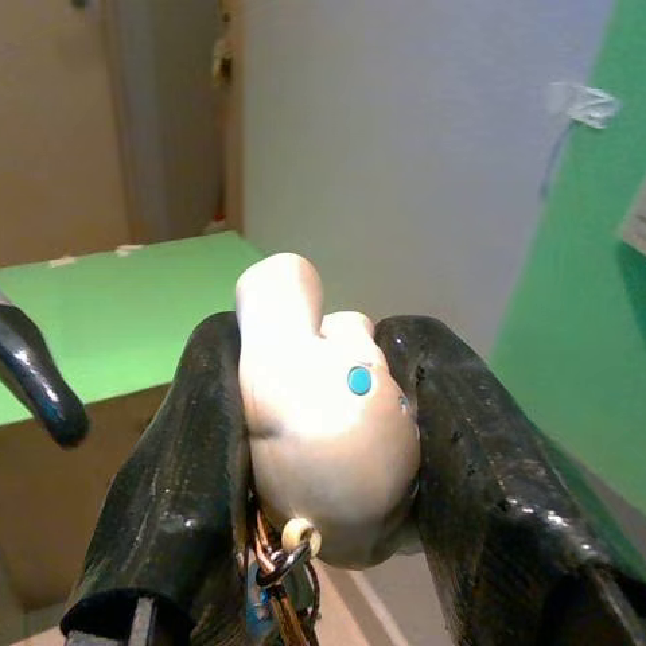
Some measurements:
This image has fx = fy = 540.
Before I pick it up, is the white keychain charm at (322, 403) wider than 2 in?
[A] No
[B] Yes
A

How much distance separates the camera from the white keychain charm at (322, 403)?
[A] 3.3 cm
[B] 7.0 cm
B

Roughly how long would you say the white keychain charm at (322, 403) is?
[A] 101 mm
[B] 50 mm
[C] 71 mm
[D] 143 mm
B

